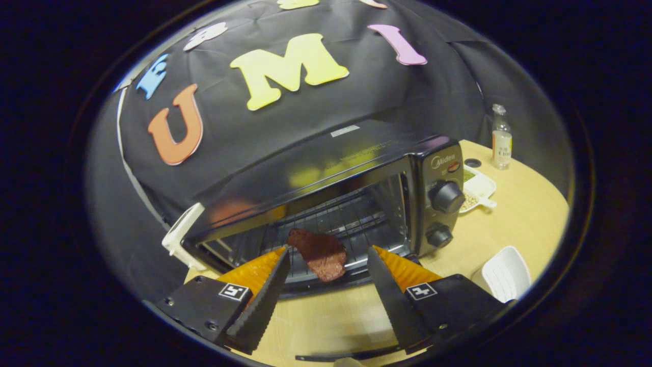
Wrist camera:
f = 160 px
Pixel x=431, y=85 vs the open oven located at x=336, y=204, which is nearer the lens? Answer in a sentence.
Pretty sure it's the open oven located at x=336, y=204.
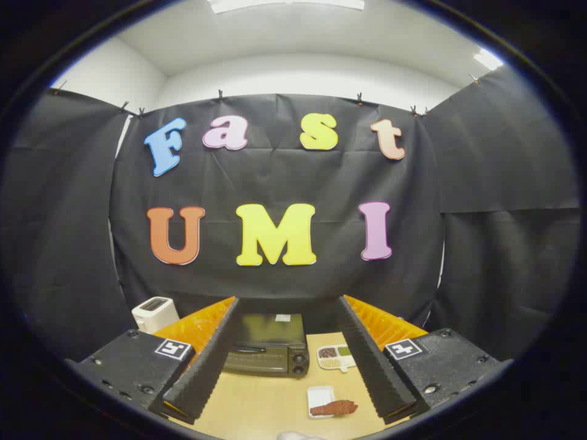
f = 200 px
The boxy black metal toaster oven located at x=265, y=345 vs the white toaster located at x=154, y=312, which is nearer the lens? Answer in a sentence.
Pretty sure it's the boxy black metal toaster oven.
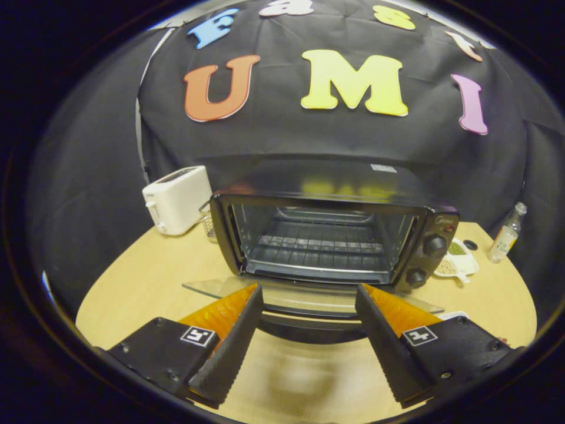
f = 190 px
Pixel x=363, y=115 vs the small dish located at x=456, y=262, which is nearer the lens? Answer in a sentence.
Pretty sure it's the small dish located at x=456, y=262.
